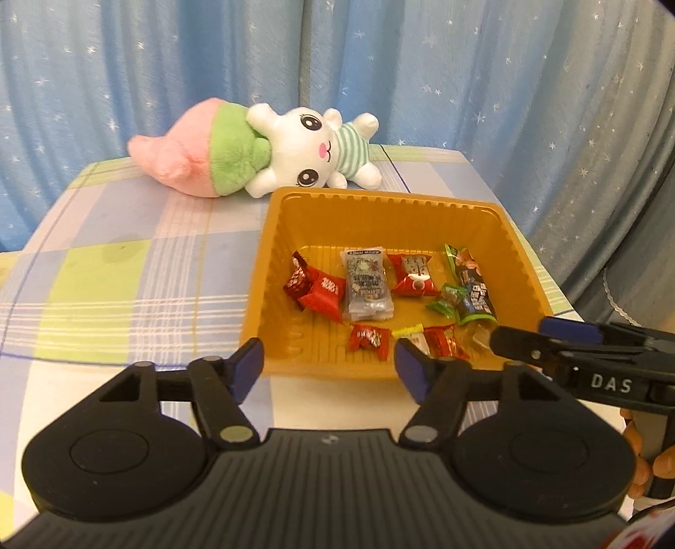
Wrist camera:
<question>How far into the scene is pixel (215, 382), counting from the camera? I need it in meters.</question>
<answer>0.082 m</answer>
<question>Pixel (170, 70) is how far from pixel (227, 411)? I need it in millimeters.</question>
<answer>651 mm</answer>
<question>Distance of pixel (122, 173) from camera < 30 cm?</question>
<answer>No</answer>
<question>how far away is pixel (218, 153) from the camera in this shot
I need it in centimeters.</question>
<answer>34.8 cm</answer>
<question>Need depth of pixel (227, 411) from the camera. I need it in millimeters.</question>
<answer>69 mm</answer>
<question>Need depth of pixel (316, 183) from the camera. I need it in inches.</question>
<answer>16.3 in</answer>
